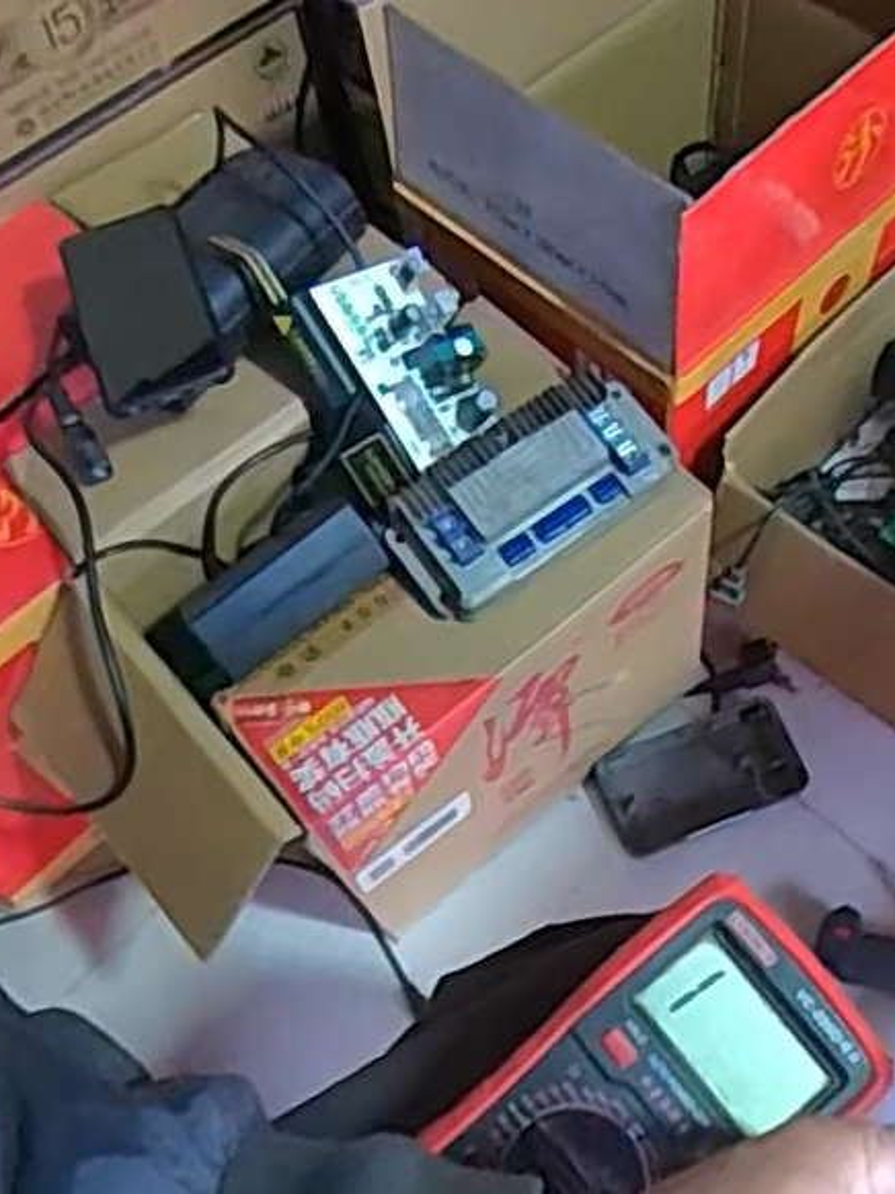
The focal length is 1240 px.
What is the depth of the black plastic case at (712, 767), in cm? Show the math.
Edges: (602, 813), (791, 737)
Real size ≈ 16.1 cm
Apparent size = √((791 - 602)² + (813 - 737)²) = 204 px
Distance = focal length × real size / apparent size = 1240 × 16.1 / 204 = 97.9 cm
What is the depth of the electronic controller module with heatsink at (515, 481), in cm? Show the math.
Edges: (406, 573), (646, 411)
Real size ≈ 17.8 cm
Apparent size = √((646 - 406)² + (573 - 411)²) = 290 px
Distance = focal length × real size / apparent size = 1240 × 17.8 / 290 = 76.1 cm
